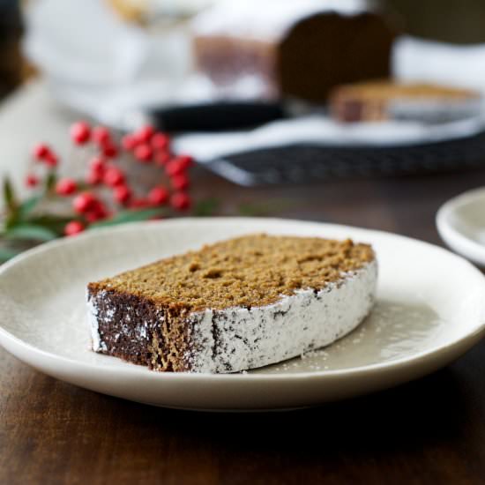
(1) Whats the length of the gingerbread loaf cake @ (233,303)
(a) 4.7 centimetres
(b) 9.4 centimetres
Solution: (b)
(2) Depth of the green leaf @ (129,217) from the viewer?
(a) 80.5 centimetres
(b) 117.9 centimetres
(c) 172.9 centimetres
(d) 54.9 centimetres
Solution: (d)
